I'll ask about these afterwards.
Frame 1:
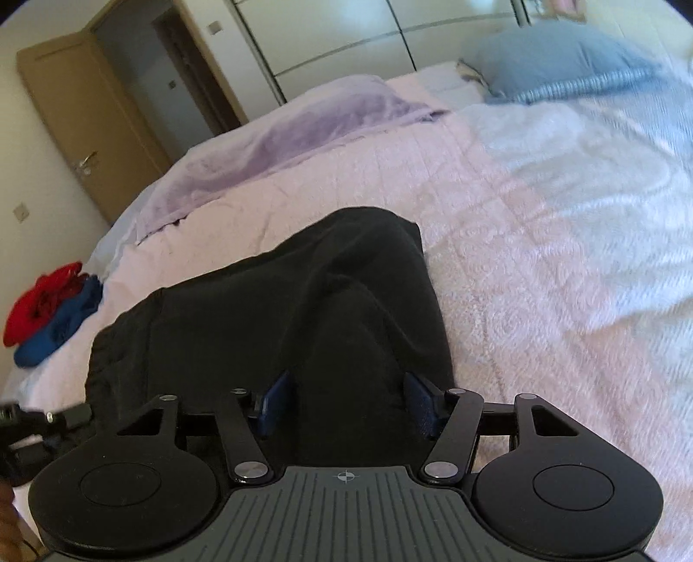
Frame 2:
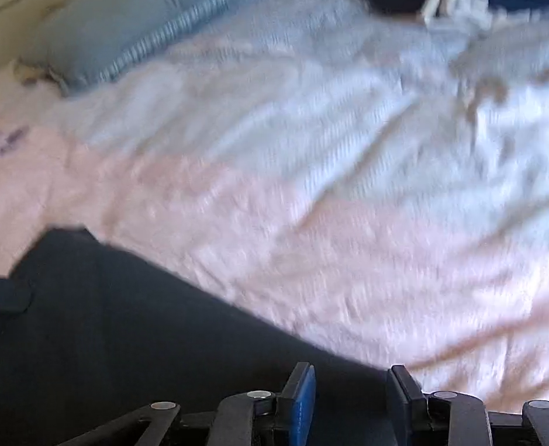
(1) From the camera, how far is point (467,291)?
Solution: 209 mm
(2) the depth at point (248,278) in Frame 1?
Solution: 183 mm
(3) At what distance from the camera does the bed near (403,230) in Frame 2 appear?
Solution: 251 mm
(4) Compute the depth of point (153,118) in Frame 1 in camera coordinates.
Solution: 2412 mm
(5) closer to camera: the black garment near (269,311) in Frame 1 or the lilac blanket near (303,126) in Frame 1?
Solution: the black garment
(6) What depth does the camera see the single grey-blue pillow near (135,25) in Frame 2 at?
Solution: 643 mm
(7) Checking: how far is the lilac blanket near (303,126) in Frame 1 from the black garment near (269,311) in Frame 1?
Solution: 538 mm
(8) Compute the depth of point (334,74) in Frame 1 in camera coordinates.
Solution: 1595 mm
